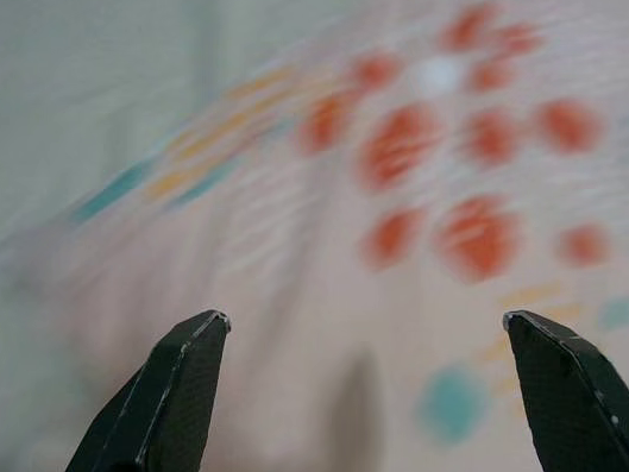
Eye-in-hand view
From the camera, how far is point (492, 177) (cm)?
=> 18.7 centimeters from the camera.
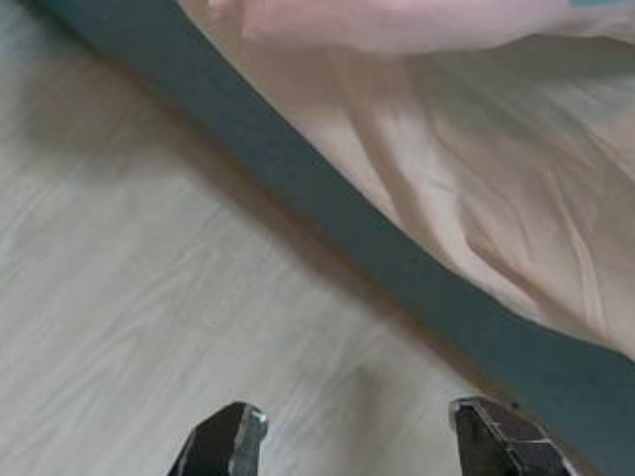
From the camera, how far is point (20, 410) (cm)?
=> 66.3 centimeters from the camera.
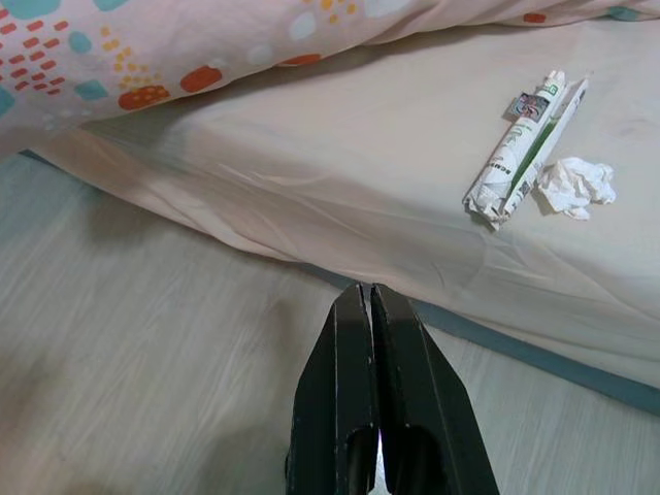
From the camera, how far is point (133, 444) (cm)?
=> 66.0 centimeters from the camera.
